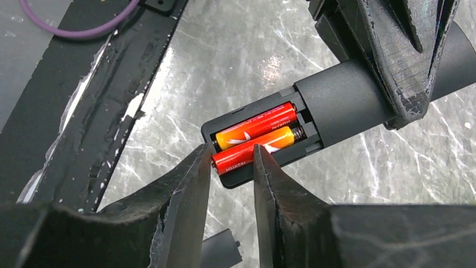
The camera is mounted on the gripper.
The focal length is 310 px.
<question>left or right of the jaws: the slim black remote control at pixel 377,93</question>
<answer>Right.</answer>
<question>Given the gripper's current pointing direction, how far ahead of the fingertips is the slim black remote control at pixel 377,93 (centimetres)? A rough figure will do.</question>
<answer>3cm.</answer>
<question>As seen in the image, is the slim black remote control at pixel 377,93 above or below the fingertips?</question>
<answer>Above.</answer>
